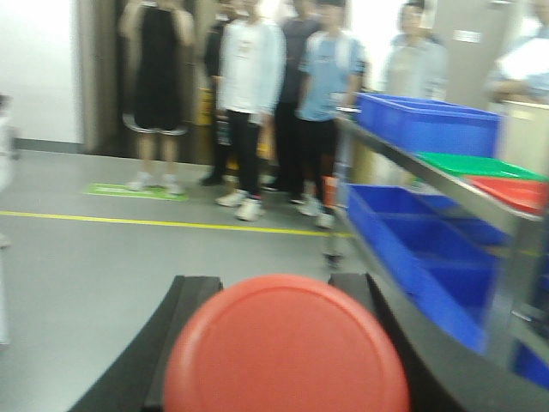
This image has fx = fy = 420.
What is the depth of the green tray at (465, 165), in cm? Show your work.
Physical size ~ 32.9 cm
Endpoints: (426, 162), (532, 172)
Apparent size = sqrt((532 - 426)**2 + (172 - 162)**2) = 106 px
Distance from the camera = focal length * physical size / apparent size = 420 * 32.9 / 106 = 130.4 cm
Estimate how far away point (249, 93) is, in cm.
302.5
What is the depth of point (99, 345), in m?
1.68
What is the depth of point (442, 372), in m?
0.07
